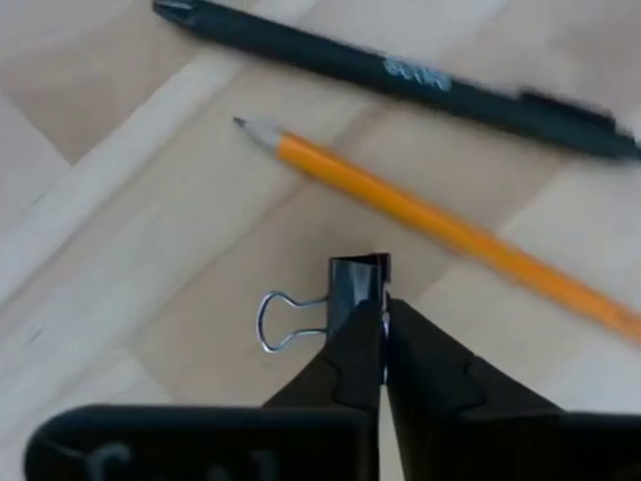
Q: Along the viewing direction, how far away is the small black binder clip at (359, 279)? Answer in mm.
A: Maybe 116 millimeters.
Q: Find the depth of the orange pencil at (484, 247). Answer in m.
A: Somewhere near 0.125 meters.
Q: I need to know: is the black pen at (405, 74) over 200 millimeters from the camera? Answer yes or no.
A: no
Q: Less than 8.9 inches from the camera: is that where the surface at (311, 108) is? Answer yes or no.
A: yes
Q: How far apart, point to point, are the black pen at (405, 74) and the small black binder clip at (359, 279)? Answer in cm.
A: Somewhere around 5.6 centimeters.
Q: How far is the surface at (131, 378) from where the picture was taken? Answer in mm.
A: Its depth is about 126 millimeters.
